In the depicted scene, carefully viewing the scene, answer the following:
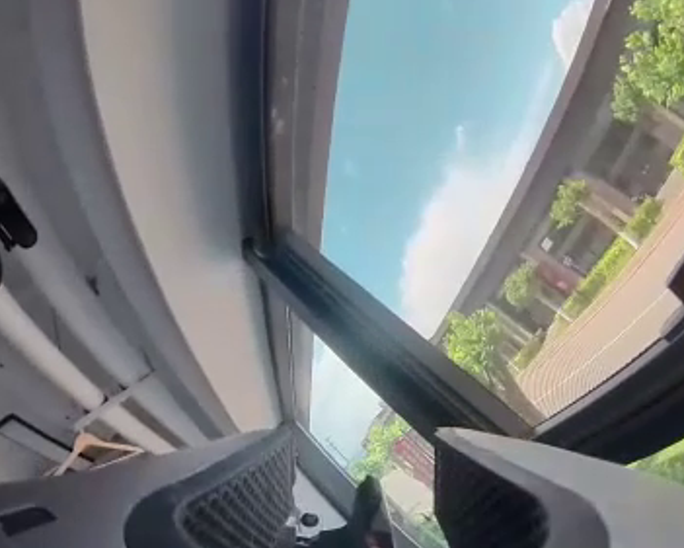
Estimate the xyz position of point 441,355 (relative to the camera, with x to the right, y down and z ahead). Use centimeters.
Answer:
(17.0, 14.1, 47.6)

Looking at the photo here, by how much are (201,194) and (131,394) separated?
2.963ft

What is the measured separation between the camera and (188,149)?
20.42 inches

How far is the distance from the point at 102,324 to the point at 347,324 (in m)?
0.77

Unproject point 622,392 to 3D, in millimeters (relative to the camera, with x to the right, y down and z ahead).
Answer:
(338, 141, 251)

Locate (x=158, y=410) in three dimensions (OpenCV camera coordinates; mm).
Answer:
(-826, 598, 1129)

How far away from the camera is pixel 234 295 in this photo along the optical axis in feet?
2.78

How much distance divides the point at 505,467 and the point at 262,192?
671mm

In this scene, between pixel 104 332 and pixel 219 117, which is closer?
pixel 219 117

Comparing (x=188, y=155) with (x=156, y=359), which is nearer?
(x=188, y=155)

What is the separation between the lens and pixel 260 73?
19.14 inches

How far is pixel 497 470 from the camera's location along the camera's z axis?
0.07m

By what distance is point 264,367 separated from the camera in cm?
118.6

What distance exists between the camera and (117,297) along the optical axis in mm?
767

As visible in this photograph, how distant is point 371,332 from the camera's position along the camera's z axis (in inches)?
21.18

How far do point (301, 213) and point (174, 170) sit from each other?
0.900 ft

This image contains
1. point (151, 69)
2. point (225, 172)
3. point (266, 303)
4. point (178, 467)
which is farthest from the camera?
point (266, 303)

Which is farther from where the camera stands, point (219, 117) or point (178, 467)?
point (219, 117)

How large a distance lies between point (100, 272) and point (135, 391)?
55.8cm

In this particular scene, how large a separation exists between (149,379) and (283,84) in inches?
44.01

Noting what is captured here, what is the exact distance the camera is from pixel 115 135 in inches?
16.22

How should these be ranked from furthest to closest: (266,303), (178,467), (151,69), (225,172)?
(266,303) → (225,172) → (151,69) → (178,467)

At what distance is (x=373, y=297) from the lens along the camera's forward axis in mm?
558
